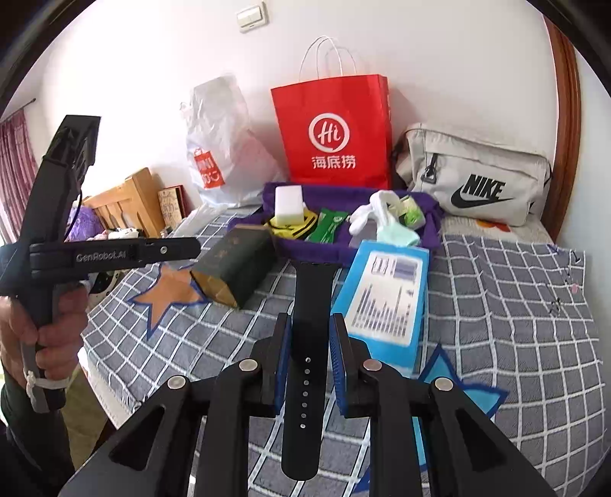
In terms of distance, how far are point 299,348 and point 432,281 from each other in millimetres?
250

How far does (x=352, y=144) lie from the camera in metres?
0.424

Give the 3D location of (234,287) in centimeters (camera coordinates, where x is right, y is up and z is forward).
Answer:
(-9.8, -3.5, 29.2)

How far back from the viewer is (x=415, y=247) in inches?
11.41

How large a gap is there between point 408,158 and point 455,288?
292 millimetres

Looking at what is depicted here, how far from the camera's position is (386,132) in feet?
1.317

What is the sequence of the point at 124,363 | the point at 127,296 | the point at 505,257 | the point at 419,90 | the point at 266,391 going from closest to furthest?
1. the point at 266,391
2. the point at 124,363
3. the point at 505,257
4. the point at 127,296
5. the point at 419,90

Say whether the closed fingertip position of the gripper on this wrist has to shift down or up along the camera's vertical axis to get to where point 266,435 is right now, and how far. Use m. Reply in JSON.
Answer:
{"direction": "down", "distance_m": 0.133}

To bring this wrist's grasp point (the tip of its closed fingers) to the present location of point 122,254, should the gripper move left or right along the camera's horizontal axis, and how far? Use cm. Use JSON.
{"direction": "left", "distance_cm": 10.8}

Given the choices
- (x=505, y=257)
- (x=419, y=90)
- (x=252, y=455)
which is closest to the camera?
(x=252, y=455)

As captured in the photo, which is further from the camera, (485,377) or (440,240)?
(440,240)

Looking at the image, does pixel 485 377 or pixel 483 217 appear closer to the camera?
pixel 485 377

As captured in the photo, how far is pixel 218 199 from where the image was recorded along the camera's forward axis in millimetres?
547

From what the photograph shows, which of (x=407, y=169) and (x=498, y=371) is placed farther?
(x=407, y=169)

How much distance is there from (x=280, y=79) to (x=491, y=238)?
60.1 cm

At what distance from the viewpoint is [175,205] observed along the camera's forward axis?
83.6 cm

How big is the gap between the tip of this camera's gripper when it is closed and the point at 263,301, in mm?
201

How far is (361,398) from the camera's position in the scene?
0.068m

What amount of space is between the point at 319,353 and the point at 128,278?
1.635 feet

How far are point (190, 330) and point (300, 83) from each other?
18.83 inches

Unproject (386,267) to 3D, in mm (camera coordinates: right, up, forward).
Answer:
(84, -7, 251)

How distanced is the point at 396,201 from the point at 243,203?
1.145 ft

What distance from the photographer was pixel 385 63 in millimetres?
372

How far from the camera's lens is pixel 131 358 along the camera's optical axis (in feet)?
0.843

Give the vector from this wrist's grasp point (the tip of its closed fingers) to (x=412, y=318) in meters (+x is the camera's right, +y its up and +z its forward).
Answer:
(0.092, -0.016, 0.068)

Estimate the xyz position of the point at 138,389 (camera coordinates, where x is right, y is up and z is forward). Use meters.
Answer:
(-0.231, -0.172, 0.216)

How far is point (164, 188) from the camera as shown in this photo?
86.6 centimetres
